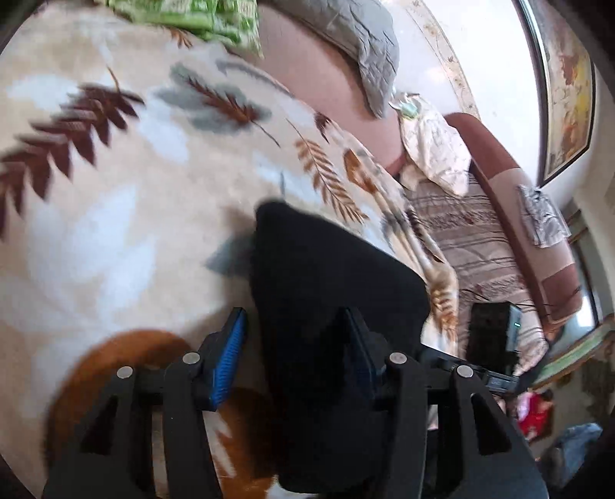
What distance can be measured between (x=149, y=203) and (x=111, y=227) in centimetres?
2.8

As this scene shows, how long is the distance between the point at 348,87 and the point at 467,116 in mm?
772

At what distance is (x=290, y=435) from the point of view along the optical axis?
0.089 metres

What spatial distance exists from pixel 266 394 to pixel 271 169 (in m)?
0.182

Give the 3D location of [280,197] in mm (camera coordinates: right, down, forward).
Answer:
(-13, -46, 198)

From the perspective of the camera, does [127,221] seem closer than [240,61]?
Yes

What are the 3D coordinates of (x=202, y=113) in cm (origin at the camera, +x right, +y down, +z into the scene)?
(-8.4, -12.5, 17.6)

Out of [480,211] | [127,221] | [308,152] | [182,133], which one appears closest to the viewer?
[127,221]

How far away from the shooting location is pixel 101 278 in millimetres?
75

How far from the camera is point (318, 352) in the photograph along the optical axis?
0.362ft

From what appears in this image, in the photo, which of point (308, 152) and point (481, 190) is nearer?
point (308, 152)

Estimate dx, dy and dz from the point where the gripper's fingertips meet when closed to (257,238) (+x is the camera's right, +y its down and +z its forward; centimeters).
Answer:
(-2.2, -4.2, 0.6)

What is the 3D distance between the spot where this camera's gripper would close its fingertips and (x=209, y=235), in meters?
0.067

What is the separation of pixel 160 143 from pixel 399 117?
2.388ft

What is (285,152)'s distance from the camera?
255 millimetres

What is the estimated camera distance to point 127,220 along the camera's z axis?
0.096 metres

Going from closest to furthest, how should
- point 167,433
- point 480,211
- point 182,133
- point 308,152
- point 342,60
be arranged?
point 167,433 < point 182,133 < point 308,152 < point 342,60 < point 480,211

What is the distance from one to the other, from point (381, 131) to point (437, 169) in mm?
247

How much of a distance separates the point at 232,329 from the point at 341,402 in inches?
2.59

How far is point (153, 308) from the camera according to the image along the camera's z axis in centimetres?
8.9

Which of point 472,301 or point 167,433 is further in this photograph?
point 472,301

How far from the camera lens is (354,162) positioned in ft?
1.436

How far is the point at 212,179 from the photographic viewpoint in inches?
6.00

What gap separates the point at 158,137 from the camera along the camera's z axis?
0.425 feet

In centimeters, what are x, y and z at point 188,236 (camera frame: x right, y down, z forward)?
(-5.8, -0.8, 12.0)

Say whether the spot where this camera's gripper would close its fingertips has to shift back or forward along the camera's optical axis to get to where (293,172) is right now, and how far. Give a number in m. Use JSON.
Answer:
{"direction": "forward", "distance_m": 0.113}

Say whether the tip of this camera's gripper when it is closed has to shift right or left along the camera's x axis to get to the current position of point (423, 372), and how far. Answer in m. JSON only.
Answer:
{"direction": "right", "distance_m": 0.043}
